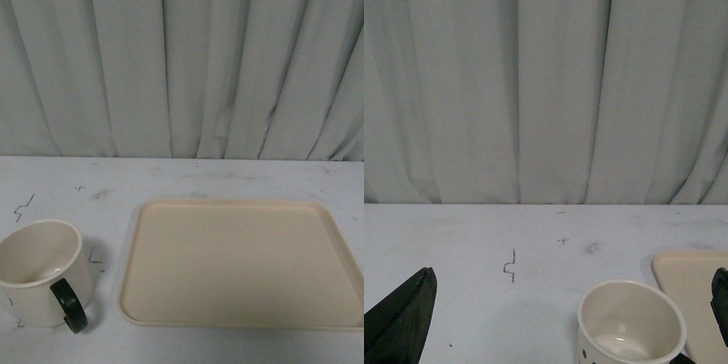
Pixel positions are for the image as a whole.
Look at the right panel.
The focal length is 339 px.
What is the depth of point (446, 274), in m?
0.471
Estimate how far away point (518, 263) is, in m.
0.491
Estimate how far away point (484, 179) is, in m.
0.582
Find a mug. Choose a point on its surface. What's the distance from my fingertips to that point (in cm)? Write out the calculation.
Where the fingertips would meet: pixel (566, 270), depth ≈ 10.2 cm
Mug: pixel (630, 334), depth ≈ 38.1 cm
Ahead = object depth - fingertip depth = 38.1 - 10.2 = 27.9 cm
Right of the fingertips ≈ 9.7 cm
Down from the fingertips ≈ 13.2 cm
Total distance = √(ahead² + right² + down²) = √(27.9² + 9.7² + 13.2²) = 32.4 cm
